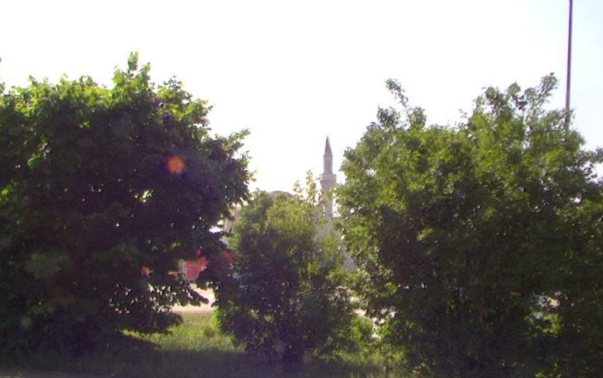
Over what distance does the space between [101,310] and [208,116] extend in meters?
3.96

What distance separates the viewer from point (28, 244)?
44.7 ft

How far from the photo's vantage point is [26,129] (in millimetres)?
12373

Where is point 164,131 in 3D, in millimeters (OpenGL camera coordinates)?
(-2296, 911, -12598)

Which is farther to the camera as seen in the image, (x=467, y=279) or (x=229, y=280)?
(x=229, y=280)

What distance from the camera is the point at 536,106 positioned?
10.7 m

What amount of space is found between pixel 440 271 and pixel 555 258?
185 cm

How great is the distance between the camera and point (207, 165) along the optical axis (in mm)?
12881

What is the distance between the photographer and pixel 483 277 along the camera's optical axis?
10.00m

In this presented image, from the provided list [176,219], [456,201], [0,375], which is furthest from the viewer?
[176,219]

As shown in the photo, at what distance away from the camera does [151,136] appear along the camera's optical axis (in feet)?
42.9

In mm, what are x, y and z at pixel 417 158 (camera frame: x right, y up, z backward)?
(1482, 366, -9916)

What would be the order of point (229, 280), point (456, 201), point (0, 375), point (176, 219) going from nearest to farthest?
1. point (456, 201)
2. point (0, 375)
3. point (229, 280)
4. point (176, 219)

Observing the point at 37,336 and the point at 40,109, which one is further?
the point at 37,336

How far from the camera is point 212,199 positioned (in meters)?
13.3

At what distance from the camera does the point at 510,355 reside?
35.1ft

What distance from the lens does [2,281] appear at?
12595 millimetres

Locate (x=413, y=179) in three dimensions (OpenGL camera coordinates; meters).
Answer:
(1.50, 0.12, -10.34)

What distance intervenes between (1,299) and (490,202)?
836 centimetres

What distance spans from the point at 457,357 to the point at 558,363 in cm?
170

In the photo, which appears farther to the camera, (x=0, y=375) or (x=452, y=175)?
(x=0, y=375)

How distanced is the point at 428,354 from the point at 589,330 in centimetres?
206

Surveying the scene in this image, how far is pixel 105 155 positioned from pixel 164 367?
13.4ft
